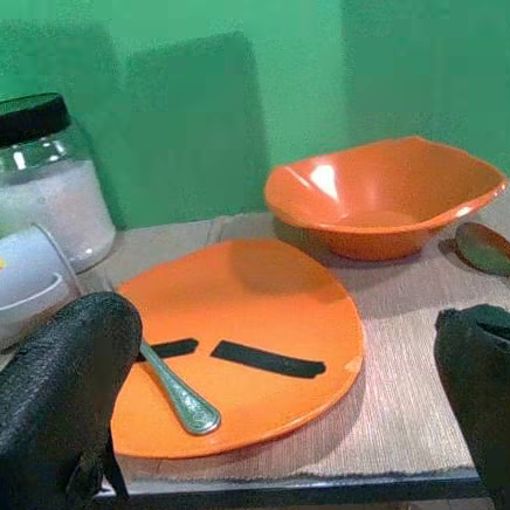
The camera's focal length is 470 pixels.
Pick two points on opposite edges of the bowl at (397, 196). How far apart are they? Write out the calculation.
Actual size ≈ 17.3 cm
Endpoints: (288, 223), (501, 172)
Size in pixels = √((501 − 288)² + (223 − 172)²) = 219 px
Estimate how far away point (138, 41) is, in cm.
43.4
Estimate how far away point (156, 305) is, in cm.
37.9
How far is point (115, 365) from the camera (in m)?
0.09
